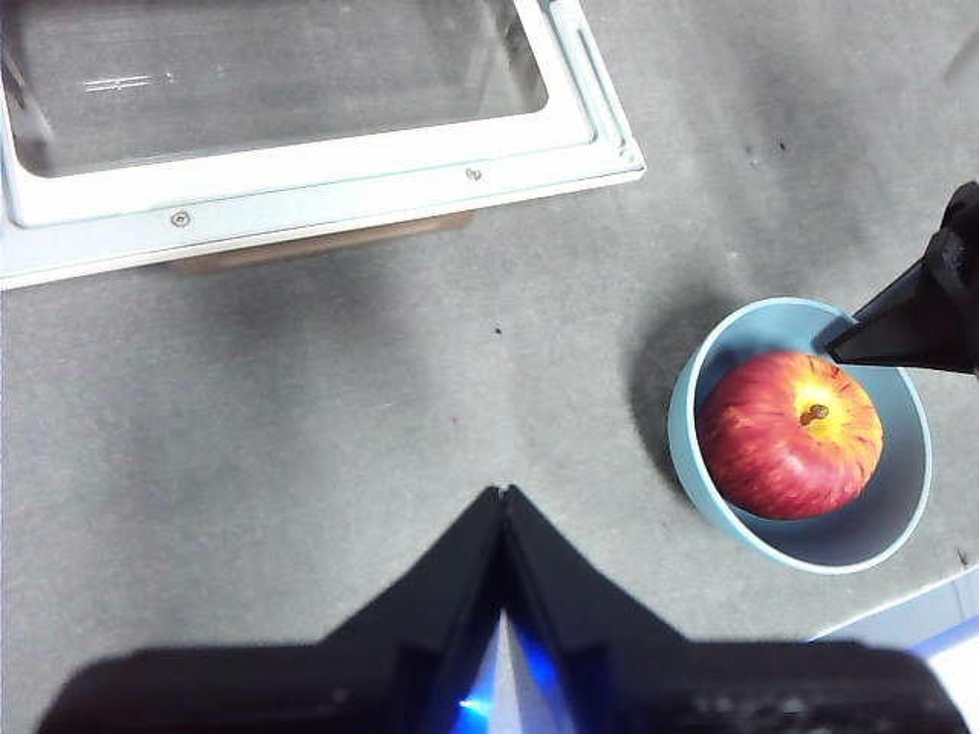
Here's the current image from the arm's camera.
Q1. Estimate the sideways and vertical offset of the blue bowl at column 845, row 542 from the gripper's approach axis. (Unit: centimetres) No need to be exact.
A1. right by 15, down by 11

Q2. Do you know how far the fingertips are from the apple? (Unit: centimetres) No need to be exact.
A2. 21

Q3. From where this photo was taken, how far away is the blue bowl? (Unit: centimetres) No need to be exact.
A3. 31

